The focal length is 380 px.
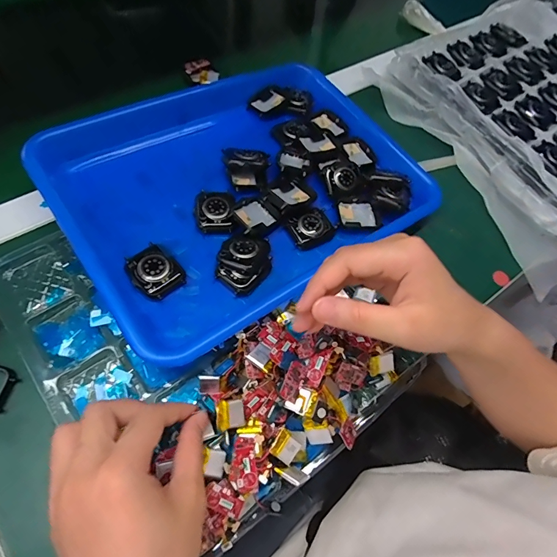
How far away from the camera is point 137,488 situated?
0.188 m

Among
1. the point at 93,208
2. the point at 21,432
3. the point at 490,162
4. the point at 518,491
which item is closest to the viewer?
the point at 518,491

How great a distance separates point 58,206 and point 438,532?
35.7cm

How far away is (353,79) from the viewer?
476 millimetres

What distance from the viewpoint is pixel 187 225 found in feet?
1.096

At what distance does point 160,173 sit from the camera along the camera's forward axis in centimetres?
35.8

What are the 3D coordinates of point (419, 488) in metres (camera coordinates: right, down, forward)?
(0.109, 0.162, 0.292)

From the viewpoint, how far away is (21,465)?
0.870ft

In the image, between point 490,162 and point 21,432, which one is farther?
point 490,162

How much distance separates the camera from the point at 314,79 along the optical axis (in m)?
0.438

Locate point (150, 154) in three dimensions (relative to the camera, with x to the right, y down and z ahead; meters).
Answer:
(-0.125, -0.121, 0.370)

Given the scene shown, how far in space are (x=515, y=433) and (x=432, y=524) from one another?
0.413ft

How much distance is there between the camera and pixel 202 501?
21.3 centimetres

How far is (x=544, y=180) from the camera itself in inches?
14.97

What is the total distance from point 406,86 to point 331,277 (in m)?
0.365

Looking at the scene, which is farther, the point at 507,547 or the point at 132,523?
the point at 507,547

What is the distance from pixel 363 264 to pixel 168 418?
0.150 metres

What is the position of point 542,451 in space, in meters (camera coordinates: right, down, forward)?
(0.211, 0.138, 0.304)

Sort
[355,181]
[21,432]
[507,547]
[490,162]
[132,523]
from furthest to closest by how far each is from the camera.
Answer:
[490,162]
[355,181]
[21,432]
[507,547]
[132,523]

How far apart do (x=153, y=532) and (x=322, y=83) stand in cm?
44.5

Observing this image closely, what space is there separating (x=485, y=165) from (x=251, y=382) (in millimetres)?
356

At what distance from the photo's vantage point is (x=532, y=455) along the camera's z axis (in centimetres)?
31.0

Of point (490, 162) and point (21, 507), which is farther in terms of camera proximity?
point (490, 162)
